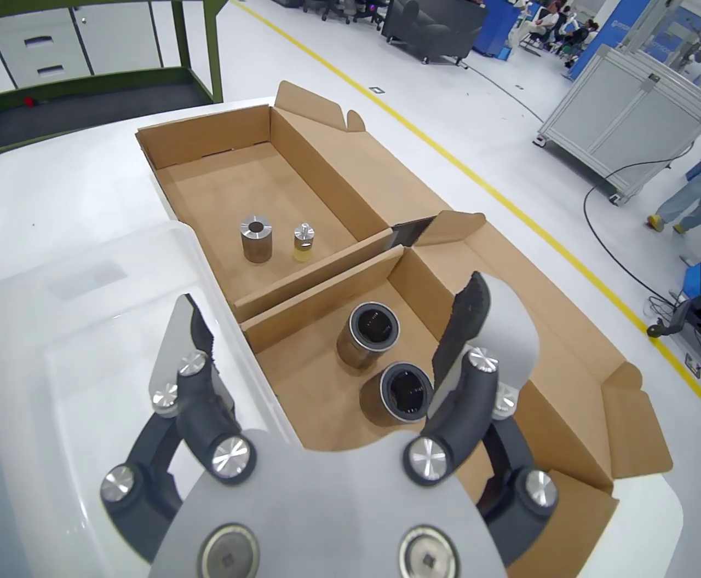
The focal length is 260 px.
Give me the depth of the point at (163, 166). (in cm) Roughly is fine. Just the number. 41
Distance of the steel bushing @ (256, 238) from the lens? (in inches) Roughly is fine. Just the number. 12
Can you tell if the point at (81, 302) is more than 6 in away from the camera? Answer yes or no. yes
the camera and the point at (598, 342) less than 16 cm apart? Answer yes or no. no
